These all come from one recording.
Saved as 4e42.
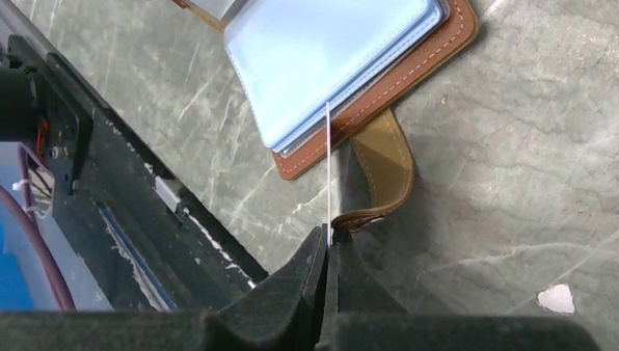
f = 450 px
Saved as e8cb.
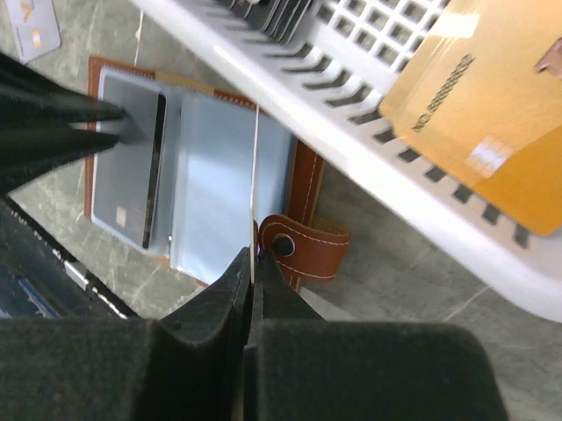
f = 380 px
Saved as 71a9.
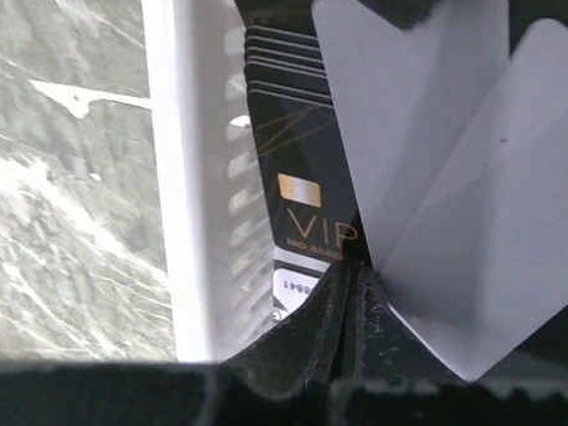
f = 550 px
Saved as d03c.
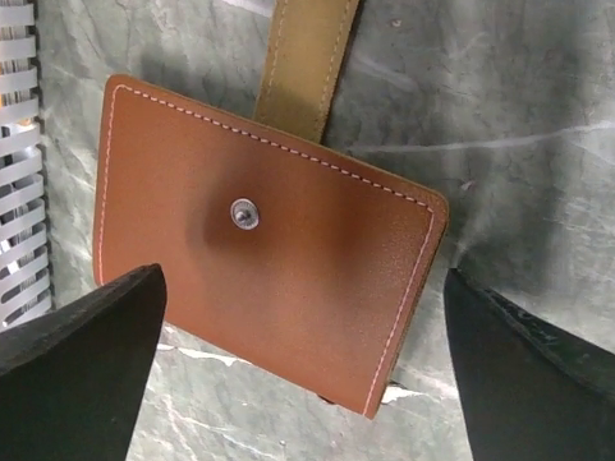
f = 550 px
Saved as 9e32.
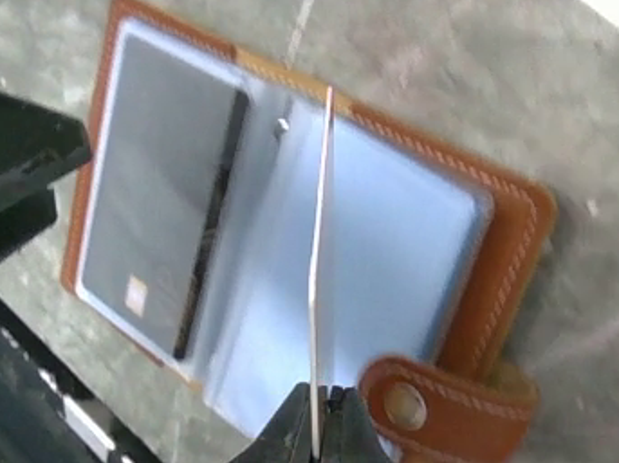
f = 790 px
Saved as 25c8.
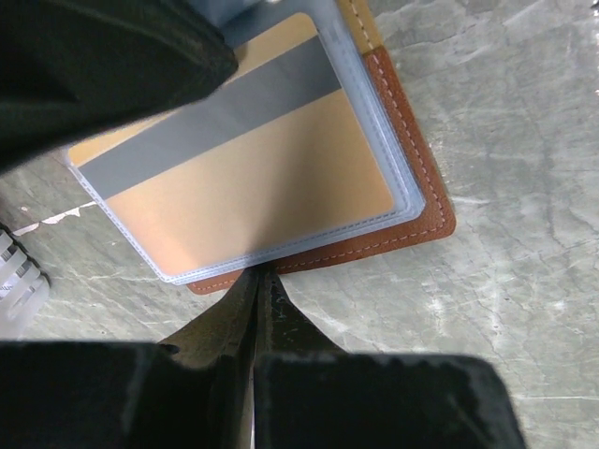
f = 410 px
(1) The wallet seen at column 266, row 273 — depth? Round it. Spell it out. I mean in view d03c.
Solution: Sixteen centimetres
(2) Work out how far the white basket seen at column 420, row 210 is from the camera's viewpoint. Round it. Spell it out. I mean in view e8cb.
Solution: Ten centimetres
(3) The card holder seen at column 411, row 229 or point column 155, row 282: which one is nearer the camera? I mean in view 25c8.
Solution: The card holder seen at column 411, row 229
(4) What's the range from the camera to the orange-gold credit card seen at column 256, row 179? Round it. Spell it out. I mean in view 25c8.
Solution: Eleven centimetres
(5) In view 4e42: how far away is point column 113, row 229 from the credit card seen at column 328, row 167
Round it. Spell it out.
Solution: Twenty-one centimetres
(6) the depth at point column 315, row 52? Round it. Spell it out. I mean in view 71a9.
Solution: Eleven centimetres
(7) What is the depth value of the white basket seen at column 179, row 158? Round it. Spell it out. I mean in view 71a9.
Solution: Twelve centimetres
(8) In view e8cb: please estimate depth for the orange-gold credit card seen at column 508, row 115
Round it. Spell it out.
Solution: Eleven centimetres
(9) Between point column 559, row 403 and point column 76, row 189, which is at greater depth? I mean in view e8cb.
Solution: Point column 76, row 189
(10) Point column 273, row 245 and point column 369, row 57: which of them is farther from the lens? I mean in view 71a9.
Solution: Point column 273, row 245
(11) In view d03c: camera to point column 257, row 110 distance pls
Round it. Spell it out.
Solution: Sixteen centimetres
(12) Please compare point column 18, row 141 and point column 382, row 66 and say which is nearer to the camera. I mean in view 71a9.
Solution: Point column 382, row 66
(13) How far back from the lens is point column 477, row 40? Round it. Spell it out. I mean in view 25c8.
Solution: Nine centimetres
